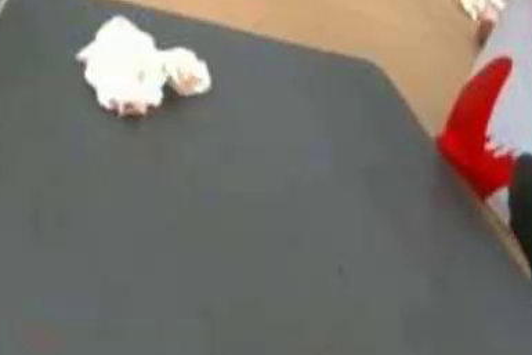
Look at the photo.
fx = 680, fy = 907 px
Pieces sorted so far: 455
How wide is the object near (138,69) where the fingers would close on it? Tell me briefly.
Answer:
Around 68 mm across.
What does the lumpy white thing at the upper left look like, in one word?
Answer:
Popcorn
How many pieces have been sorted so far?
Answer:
455 pieces
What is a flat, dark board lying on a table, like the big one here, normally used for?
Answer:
Protecting the table surface
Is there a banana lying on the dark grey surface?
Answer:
No, there is no banana on it.
